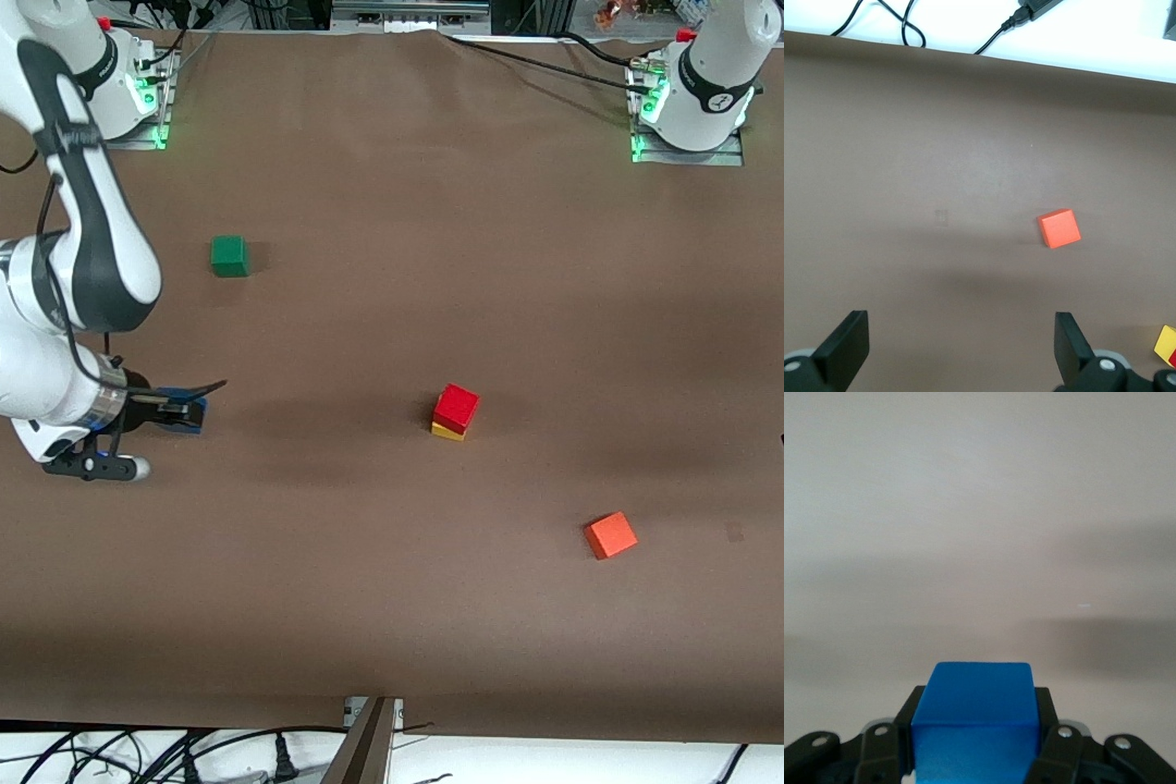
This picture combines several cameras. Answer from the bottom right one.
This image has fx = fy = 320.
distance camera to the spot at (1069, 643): 287 millimeters
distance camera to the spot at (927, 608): 320 millimeters
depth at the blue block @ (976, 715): 129 millimeters
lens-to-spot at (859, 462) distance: 298 millimeters
